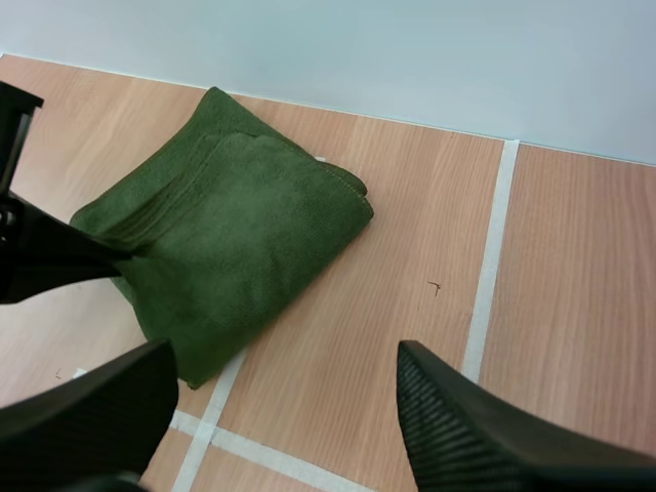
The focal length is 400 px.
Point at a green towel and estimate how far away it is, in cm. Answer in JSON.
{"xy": [231, 219], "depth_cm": 31.8}
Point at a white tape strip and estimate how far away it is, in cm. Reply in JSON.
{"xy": [477, 337], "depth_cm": 28.5}
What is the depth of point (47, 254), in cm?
21.9
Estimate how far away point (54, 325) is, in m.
0.324
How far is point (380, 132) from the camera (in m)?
0.374
